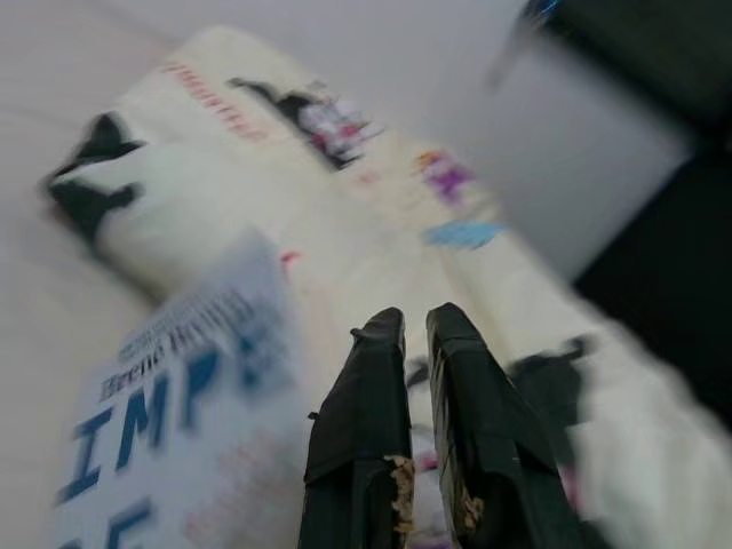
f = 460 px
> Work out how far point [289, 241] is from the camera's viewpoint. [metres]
approximately 0.294 m
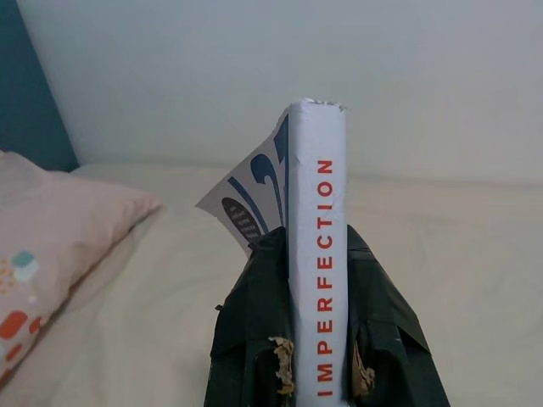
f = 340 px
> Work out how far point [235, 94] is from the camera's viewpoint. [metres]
approximately 0.813 m
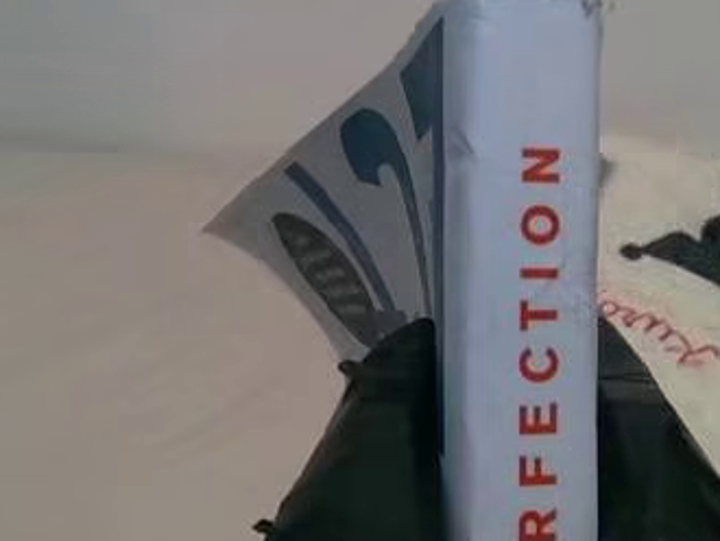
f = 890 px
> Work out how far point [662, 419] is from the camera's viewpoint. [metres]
approximately 0.074 m
